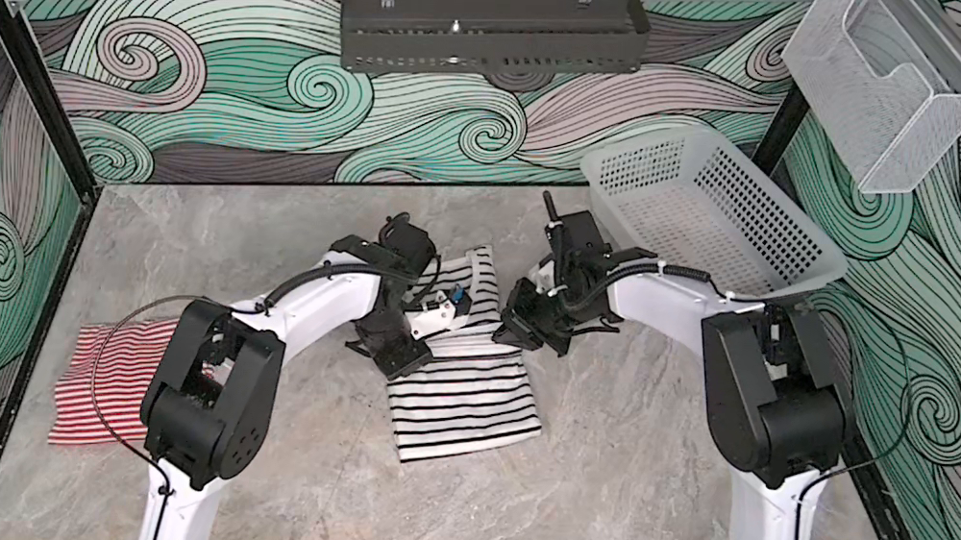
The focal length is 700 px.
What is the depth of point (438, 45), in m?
0.900
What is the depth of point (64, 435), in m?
0.929
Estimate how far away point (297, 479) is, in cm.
90.0
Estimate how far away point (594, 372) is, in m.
0.998
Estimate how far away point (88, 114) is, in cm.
116.4
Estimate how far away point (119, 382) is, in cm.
94.2
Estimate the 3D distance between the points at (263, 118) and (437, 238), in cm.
35.5
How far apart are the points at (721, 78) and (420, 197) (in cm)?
52.1
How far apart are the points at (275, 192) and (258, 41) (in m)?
0.270
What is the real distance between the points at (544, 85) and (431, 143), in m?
0.214
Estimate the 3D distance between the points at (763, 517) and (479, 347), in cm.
45.1
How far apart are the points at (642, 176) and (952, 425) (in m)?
0.544
